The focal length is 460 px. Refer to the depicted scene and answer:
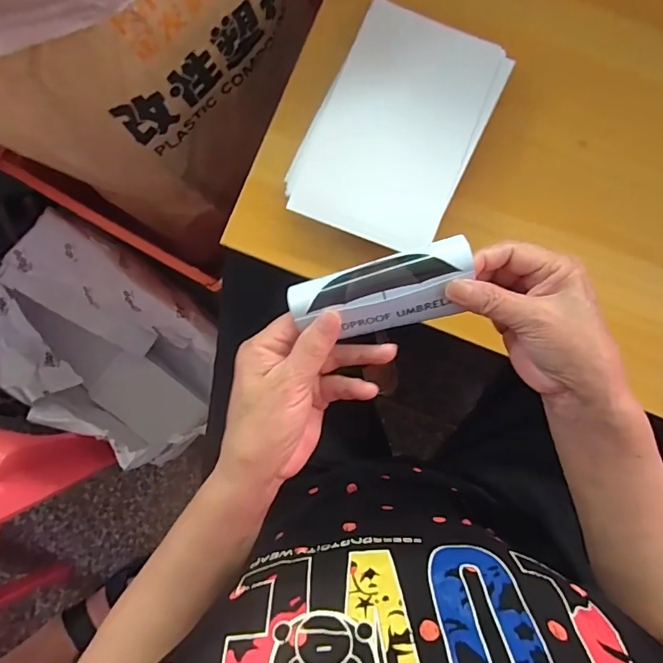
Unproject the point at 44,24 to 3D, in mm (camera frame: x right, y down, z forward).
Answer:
(-230, -248, 374)

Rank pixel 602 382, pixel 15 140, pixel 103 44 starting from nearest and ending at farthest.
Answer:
pixel 602 382 < pixel 103 44 < pixel 15 140

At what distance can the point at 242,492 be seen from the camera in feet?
0.958

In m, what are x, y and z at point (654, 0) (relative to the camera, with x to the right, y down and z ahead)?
(0.290, -0.298, 0.392)

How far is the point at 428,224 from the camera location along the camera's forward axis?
366mm

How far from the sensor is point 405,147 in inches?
14.91

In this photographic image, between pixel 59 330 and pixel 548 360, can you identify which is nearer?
pixel 548 360

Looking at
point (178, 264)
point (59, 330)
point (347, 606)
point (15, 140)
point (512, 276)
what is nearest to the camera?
point (347, 606)

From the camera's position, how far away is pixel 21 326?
0.812 meters

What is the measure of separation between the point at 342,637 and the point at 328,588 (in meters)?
0.027

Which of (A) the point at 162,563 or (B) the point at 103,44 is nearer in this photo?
(A) the point at 162,563

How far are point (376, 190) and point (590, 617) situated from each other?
1.027ft

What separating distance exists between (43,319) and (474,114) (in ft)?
2.583

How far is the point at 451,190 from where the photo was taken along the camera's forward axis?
0.366 m

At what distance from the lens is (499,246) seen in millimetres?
283

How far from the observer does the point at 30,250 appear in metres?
0.775

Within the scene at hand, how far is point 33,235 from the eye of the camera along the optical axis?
0.770m

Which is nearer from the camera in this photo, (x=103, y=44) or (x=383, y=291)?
(x=383, y=291)

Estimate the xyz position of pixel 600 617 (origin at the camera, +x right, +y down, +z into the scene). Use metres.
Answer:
(0.138, 0.146, 0.237)

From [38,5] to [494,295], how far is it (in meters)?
0.394

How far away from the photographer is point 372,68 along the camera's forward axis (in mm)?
385

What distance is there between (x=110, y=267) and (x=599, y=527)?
30.58 inches

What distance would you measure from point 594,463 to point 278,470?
209mm
